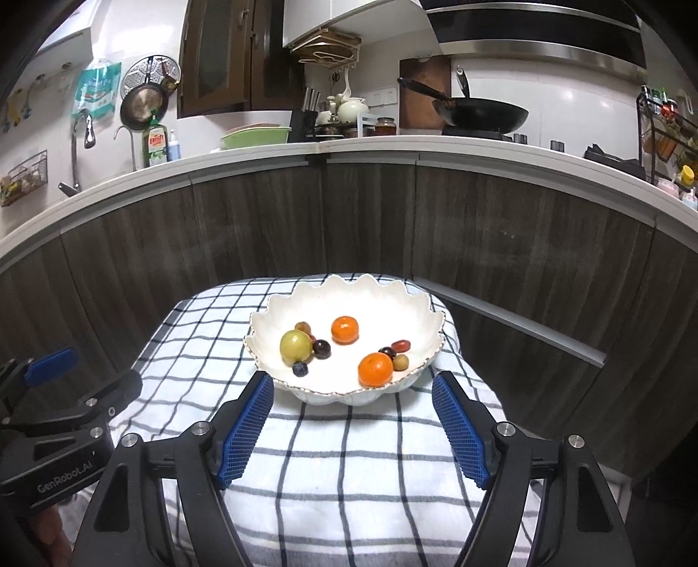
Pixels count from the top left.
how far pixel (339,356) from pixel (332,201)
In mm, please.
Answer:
My estimate is 628 millimeters.
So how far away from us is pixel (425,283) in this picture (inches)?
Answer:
28.5 inches from the camera.
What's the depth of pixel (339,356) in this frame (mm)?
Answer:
Depth: 396 millimeters.
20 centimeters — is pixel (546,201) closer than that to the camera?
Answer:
no
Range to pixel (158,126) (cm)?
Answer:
The depth is 68.5 centimeters.
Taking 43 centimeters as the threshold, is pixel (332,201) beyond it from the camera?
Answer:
yes
